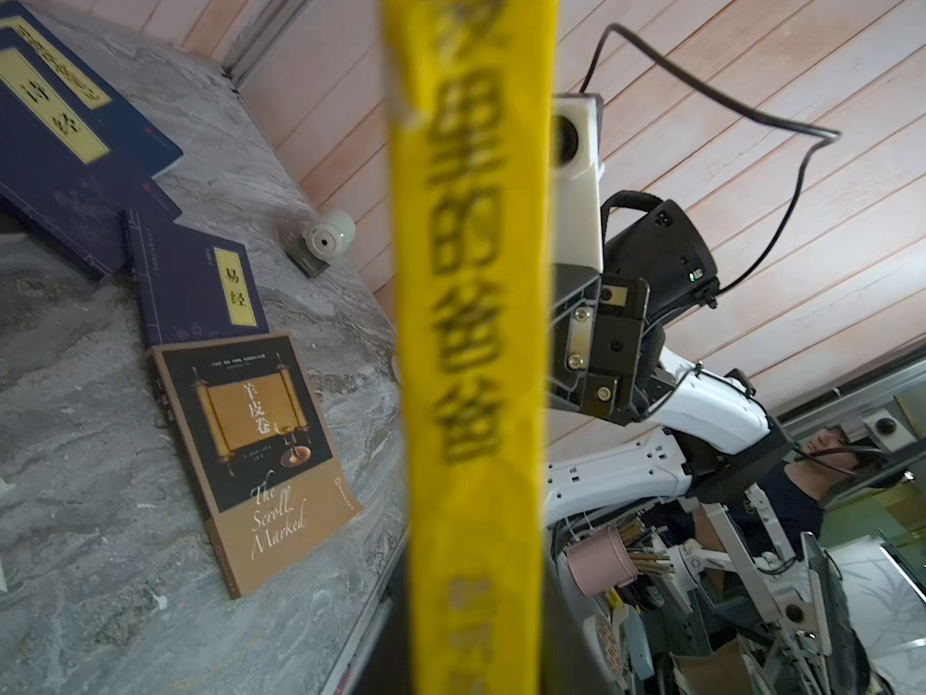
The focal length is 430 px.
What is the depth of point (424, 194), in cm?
4.7
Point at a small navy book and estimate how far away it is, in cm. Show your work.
Position in the image: (192, 269)
Edges: (137, 282), (247, 261)
Apparent span = √((247 − 137)² + (282 − 261)²) = 112 px
Actual span ≈ 12.3 cm
Distance = focal length × actual span / apparent span = 430 × 12.3 / 112 = 47.2 cm
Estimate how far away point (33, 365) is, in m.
0.311
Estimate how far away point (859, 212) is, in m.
0.632
